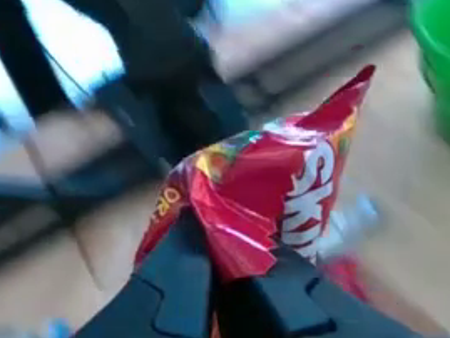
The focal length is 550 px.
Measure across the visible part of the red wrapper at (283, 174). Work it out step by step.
True size ~ 2.7 cm
Edges: (206, 149), (337, 192)
Apparent size = sqrt((337 - 206)**2 + (192 - 149)**2) = 138 px
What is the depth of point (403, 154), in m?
0.547
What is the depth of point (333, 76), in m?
0.648
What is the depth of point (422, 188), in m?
0.516
